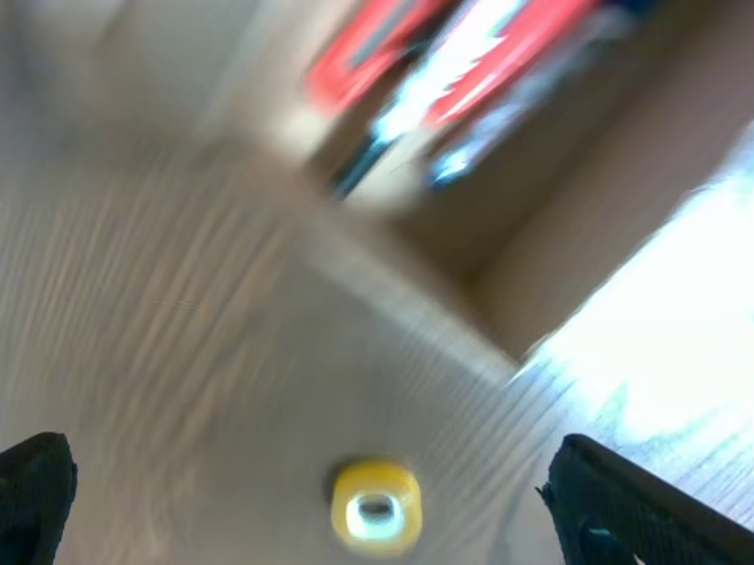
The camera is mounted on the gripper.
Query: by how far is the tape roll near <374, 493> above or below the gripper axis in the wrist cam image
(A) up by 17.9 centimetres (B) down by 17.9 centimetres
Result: B
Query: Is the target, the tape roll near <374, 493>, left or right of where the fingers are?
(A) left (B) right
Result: B
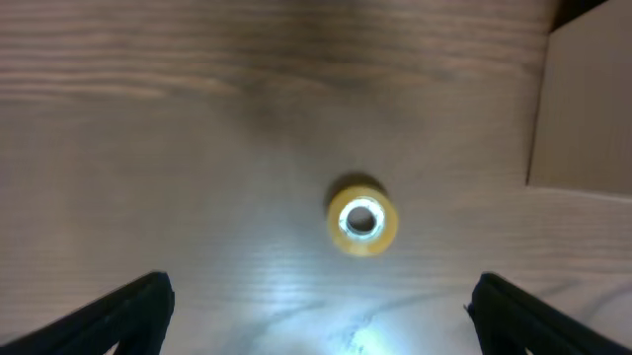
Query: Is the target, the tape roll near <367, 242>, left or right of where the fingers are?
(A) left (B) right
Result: B
